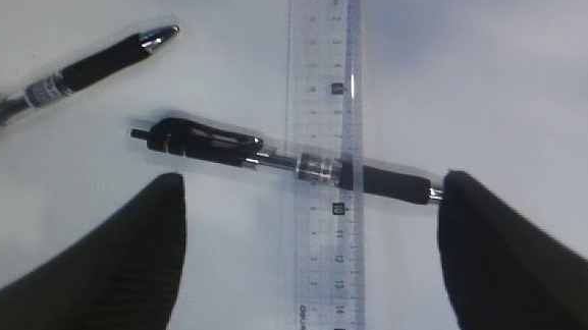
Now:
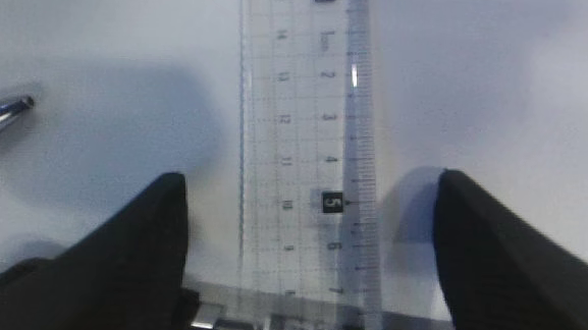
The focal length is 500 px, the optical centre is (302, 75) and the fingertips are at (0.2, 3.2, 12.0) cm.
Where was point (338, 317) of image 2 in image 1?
[339, 155]
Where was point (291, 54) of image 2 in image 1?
[317, 6]
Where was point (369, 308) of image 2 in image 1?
[356, 147]
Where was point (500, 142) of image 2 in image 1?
[428, 59]
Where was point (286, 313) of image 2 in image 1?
[310, 150]
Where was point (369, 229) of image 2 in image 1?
[357, 103]
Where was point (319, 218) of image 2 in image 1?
[330, 97]
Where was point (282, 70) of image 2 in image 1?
[312, 15]
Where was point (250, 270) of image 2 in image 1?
[291, 127]
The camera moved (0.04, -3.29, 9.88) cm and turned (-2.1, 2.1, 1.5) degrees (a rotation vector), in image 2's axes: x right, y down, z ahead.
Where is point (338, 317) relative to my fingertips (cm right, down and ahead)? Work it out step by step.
Same point in image 1: (339, 155)
Lens distortion: small
Without the rotation = (339, 155) rotated by (2.1, -2.1, -1.5) degrees = (322, 135)
Parallax in y = 135 - 317 = -182 px
Pixels from centre = 135 - 75 = 60 px
Depth = (focal length × move down - pixels from centre × move ahead) / parallax = (500 × (-3.29) - 60 × 9.88) / (-182) = (-1645 - 592.8) / (-182) = -2237.8 / (-182) = 12.3 cm
Right of the camera = (x - centre x) × depth / focal length = (338 - 302) × 12.3 / 500 = 0.9 cm
Down from the camera = (y - centre y) × depth / focal length = (317 - 75) × 12.3 / 500 = 6.0 cm
Offset = (right, down, depth) - fingertips = (0.9, 6.0, 12.3) - (0.2, 3.2, 12.0) = (0.7, 2.8, 0.3) cm
Between the fingers? no
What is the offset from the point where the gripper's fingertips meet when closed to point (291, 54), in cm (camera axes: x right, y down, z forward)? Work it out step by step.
Same point in image 1: (317, 6)
Lens distortion: small
Without the rotation = (317, 6) rotated by (2.1, -2.1, -1.5) degrees = (297, -13)
Parallax in y = -13 - 54 = -67 px
Pixels from centre = -13 - 75 = -88 px
Depth = (focal length × move down - pixels from centre × move ahead) / parallax = (500 × (-3.29) - (-88) × 9.88) / (-67) = (-1645 - (-869.44)) / (-67) = -775.56 / (-67) = 11.6 cm
Right of the camera = (x - centre x) × depth / focal length = (291 - 302) × 11.6 / 500 = -0.3 cm
Down from the camera = (y - centre y) × depth / focal length = (54 - 75) × 11.6 / 500 = -0.5 cm
Offset = (right, down, depth) - fingertips = (-0.3, -0.5, 11.6) - (0.2, 3.2, 12.0) = (-0.5, -3.7, -0.4) cm
Between the fingers? no
